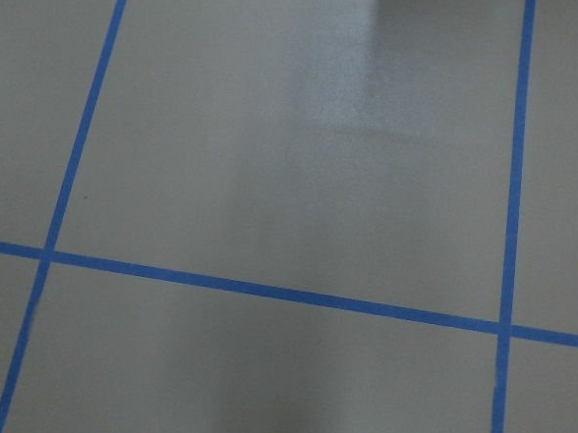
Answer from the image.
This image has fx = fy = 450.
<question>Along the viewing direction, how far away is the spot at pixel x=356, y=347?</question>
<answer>About 37.8 cm.</answer>
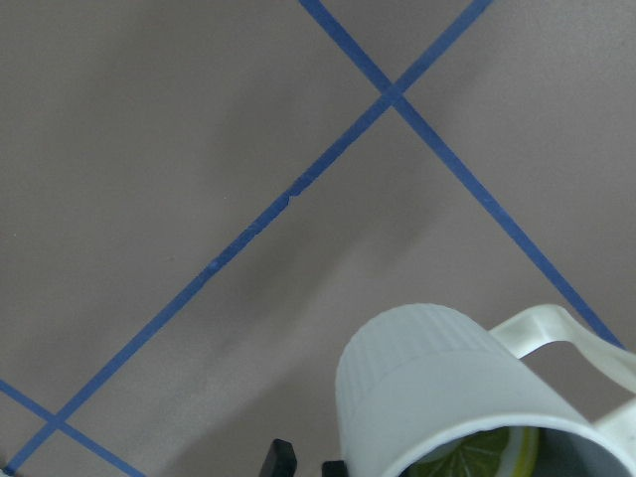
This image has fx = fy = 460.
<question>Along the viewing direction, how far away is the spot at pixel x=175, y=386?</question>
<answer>About 39.2 cm.</answer>
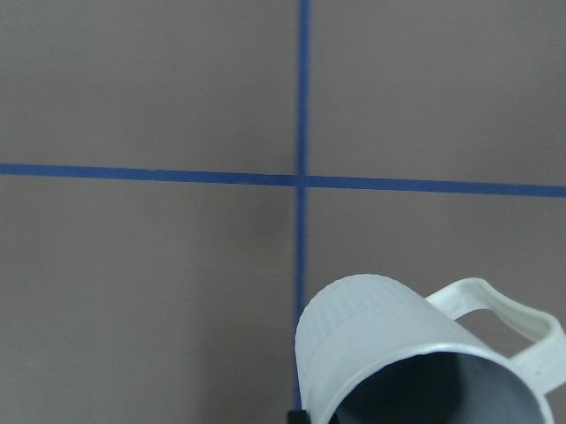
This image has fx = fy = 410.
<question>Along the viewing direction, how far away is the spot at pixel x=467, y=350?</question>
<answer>About 13.2 cm.</answer>
